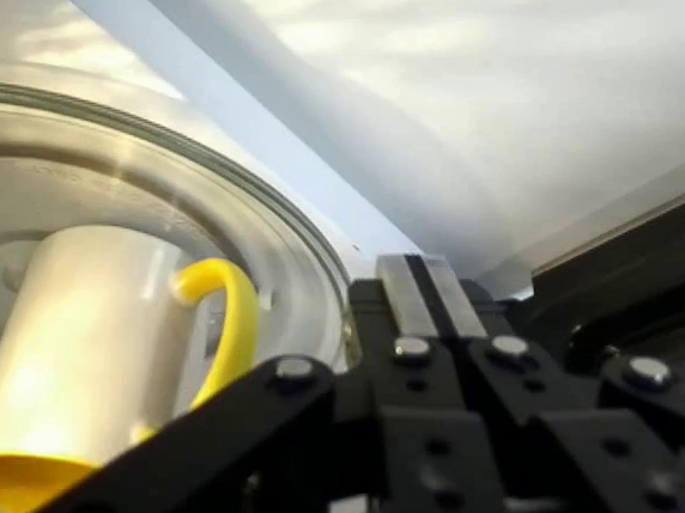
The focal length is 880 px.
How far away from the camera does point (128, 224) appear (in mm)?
332

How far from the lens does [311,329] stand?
386 mm

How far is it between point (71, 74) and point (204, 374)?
0.13 m

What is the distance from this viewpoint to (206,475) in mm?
100

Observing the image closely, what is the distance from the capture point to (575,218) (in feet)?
1.28

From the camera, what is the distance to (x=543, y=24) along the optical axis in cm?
30.5

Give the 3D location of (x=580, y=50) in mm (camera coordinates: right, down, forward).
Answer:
(83, -73, 314)

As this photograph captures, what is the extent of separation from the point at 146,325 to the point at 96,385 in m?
0.03

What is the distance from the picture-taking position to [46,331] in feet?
1.03

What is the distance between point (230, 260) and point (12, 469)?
0.364 feet

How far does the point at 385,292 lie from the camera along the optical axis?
15.9 centimetres

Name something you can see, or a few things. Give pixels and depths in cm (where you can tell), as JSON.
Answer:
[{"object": "white mug", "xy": [84, 343], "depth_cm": 31.0}, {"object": "glass turntable", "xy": [0, 95]}]

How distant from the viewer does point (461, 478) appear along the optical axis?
9.8cm

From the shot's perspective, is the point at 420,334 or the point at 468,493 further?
the point at 420,334

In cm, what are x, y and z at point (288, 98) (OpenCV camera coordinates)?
(-2.1, -6.1, 33.6)

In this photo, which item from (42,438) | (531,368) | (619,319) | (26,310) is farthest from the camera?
(619,319)

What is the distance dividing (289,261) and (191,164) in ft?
0.21

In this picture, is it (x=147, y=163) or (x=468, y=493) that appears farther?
(x=147, y=163)
